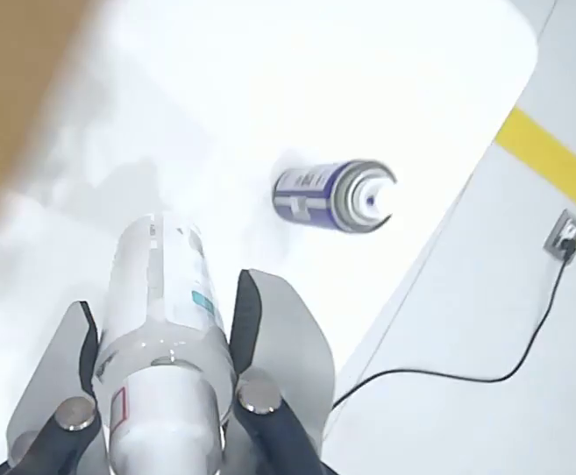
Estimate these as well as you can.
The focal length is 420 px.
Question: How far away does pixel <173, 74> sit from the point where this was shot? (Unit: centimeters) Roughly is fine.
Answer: ~30 centimeters

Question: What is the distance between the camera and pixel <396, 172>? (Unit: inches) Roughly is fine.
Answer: ~15 inches

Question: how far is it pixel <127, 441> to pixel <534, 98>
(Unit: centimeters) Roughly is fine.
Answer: ~140 centimeters

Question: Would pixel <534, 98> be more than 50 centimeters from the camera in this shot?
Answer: yes

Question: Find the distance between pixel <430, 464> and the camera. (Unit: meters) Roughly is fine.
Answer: ~1.26 meters

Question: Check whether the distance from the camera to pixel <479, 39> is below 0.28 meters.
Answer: no

